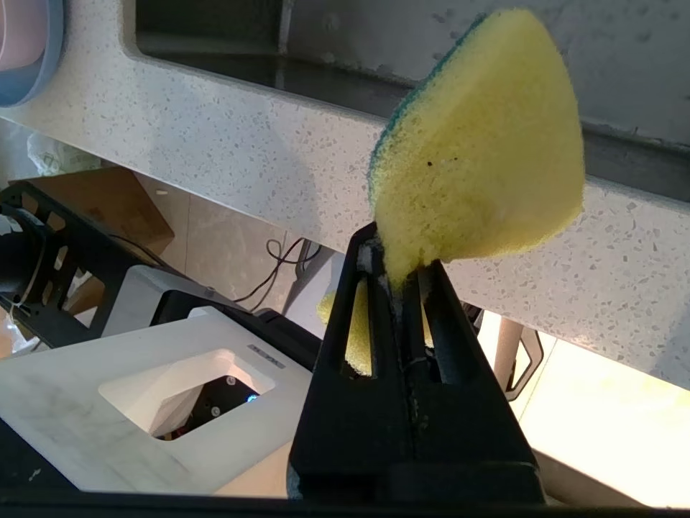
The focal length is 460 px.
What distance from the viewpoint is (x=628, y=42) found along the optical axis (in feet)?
1.347

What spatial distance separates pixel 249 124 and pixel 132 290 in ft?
0.768

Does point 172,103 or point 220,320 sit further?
point 220,320

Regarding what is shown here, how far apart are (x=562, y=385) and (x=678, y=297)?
1.026m

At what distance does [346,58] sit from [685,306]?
1.394ft

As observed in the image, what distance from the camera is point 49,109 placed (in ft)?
1.528

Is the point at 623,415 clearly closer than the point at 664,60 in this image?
No

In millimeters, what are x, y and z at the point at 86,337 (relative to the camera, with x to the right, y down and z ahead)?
(-286, 86, 508)

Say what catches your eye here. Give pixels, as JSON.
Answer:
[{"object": "sponge", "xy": [480, 143]}]

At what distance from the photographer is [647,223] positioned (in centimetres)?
26.1

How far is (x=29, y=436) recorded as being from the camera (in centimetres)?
21.7

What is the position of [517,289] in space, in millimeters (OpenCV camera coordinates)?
(113, 20, 303)

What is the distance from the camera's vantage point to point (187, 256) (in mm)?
1653

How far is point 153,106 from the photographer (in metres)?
0.399

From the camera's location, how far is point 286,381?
15.62 inches

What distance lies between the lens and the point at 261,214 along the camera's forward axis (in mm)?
381

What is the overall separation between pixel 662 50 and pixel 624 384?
0.945m

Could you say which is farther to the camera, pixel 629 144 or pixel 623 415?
pixel 623 415
